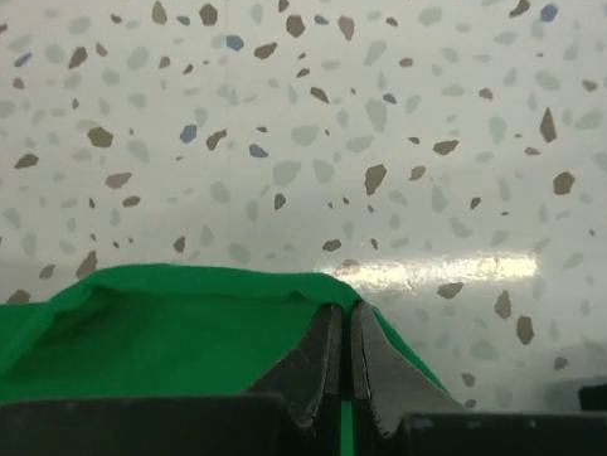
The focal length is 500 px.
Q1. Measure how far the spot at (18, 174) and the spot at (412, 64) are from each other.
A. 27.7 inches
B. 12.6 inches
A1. B

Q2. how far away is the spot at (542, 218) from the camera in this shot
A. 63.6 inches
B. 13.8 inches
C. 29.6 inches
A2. B

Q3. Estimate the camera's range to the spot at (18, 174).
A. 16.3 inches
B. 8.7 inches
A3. A

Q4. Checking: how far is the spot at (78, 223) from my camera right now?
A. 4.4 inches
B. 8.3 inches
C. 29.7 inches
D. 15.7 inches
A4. D

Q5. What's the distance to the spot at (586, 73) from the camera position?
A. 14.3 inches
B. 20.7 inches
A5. A

